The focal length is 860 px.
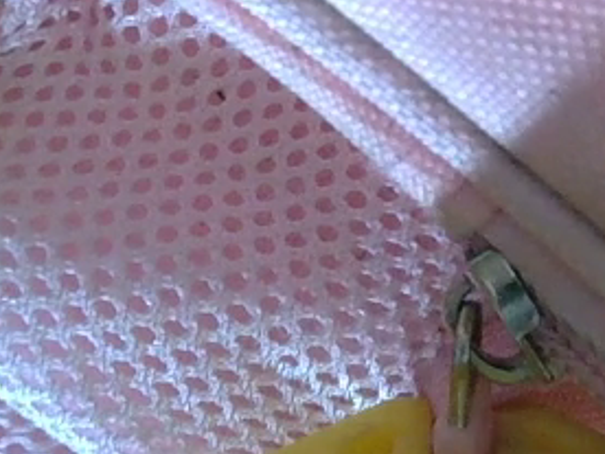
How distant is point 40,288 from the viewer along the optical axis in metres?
0.096

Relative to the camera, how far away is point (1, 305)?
9.7 centimetres

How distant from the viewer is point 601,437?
80 millimetres

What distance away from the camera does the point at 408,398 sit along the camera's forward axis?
9.1cm

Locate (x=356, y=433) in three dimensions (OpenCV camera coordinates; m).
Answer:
(0.005, 0.019, 0.085)

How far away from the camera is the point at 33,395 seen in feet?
0.318

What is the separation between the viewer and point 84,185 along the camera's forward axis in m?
0.096

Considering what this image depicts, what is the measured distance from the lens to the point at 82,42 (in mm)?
99

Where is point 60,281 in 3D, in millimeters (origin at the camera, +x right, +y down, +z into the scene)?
(-25, 5, 96)

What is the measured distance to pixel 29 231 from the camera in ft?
0.319

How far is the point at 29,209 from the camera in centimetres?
9.8
